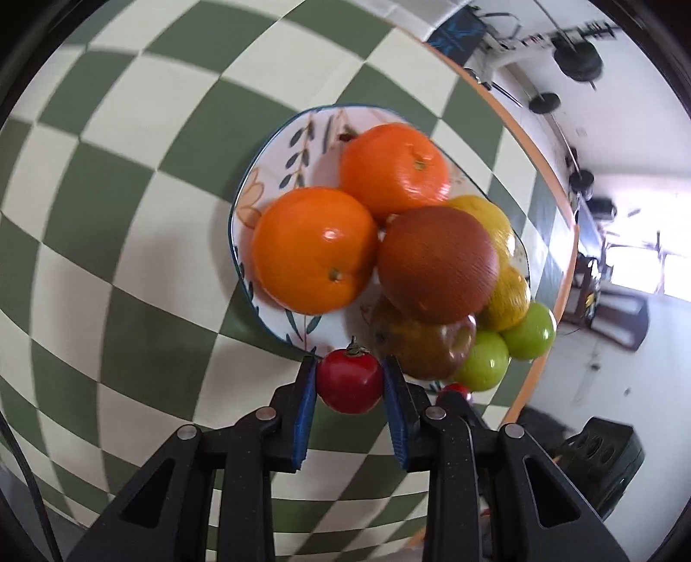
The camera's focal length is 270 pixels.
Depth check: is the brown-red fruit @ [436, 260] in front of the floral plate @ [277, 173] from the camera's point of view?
yes
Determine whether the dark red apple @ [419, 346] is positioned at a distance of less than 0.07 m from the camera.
no
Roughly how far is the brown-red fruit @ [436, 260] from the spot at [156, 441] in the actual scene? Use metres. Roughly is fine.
0.23 m
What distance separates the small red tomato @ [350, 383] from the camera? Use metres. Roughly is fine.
0.11 m
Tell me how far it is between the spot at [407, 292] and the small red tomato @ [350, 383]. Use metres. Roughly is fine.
0.05 m
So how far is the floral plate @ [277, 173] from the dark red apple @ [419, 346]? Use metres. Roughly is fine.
0.12 m
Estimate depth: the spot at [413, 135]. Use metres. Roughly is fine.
0.12 m
